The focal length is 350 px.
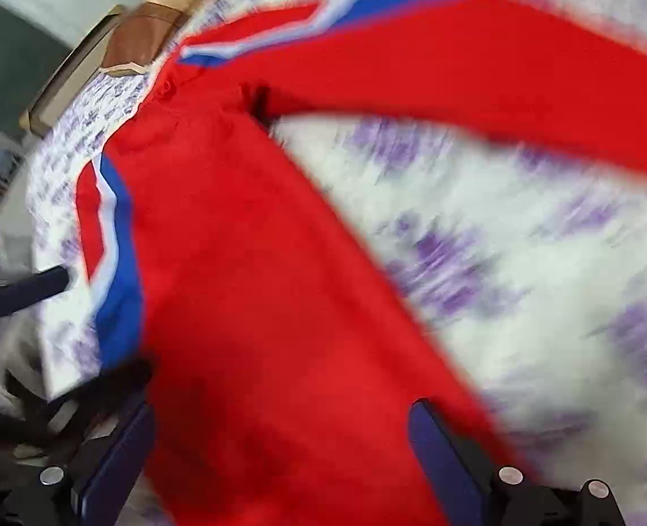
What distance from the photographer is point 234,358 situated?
0.181 m

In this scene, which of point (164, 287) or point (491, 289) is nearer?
point (491, 289)

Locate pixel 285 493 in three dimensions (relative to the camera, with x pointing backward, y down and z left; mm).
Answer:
(-141, 110, 16)

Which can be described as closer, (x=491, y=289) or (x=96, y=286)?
(x=491, y=289)

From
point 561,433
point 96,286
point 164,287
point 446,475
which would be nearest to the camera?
point 446,475

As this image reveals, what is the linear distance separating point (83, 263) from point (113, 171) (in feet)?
0.359

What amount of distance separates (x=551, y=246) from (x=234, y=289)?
17.3cm

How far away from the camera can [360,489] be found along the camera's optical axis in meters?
0.130

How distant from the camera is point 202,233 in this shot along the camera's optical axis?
0.225 m

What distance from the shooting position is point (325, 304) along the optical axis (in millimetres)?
171

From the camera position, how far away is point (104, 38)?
100.8 cm

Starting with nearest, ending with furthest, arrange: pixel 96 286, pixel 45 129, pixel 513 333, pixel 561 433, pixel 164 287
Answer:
1. pixel 561 433
2. pixel 513 333
3. pixel 164 287
4. pixel 96 286
5. pixel 45 129

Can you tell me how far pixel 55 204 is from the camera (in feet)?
1.545

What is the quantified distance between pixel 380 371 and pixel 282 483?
7.3cm

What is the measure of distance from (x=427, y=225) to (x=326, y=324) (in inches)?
2.79

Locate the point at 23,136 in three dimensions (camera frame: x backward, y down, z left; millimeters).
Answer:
(-1040, -627, 1275)

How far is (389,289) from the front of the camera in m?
0.161

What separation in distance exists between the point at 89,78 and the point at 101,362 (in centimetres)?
143.0

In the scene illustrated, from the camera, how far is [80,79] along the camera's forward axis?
1.042 meters

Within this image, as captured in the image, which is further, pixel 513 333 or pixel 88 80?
pixel 88 80

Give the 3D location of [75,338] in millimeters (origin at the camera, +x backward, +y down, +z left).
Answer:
(-275, 68, 243)

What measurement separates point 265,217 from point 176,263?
0.075 m

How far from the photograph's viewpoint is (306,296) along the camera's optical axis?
7.00 inches
